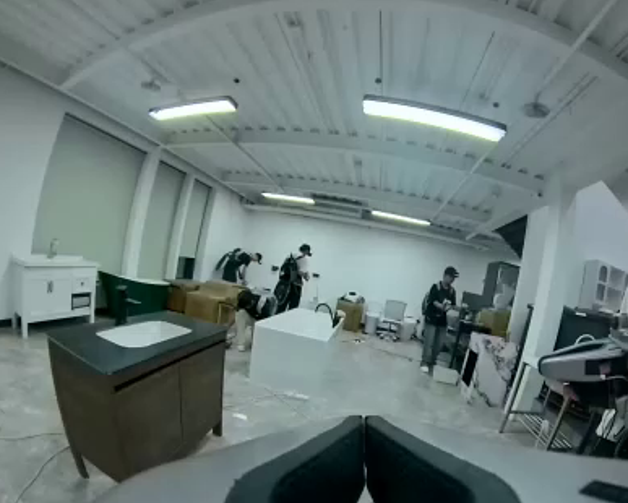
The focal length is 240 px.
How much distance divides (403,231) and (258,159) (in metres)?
2.906

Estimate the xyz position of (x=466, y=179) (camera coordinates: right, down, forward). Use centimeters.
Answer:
(196.2, -103.5, 283.9)

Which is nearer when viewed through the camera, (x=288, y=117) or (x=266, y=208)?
(x=288, y=117)

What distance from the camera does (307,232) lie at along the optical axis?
5.112 m

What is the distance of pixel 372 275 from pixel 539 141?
3.546m

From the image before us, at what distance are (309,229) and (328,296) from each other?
1.421 m

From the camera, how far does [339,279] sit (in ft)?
15.964

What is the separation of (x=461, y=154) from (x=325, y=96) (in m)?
1.659

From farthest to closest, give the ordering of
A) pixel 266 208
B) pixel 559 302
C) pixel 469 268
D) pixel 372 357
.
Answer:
1. pixel 266 208
2. pixel 469 268
3. pixel 372 357
4. pixel 559 302

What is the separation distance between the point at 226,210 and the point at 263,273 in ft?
5.335

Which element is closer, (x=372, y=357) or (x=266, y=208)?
(x=372, y=357)

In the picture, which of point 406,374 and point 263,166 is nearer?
point 406,374

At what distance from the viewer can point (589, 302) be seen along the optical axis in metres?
1.970

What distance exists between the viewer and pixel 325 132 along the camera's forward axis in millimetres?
2954

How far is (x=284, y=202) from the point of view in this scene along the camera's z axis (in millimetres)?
5169

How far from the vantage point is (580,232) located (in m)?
2.198

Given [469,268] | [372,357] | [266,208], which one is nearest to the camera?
[372,357]

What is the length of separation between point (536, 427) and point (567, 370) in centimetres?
256.3

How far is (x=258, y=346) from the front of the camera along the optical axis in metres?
2.160

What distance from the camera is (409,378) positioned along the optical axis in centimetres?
264.5

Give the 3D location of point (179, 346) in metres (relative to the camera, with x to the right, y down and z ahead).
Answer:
(-0.593, 0.384, 0.966)

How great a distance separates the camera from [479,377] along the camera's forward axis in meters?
2.013

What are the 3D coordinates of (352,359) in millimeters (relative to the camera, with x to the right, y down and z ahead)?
(514, 1506, 3154)
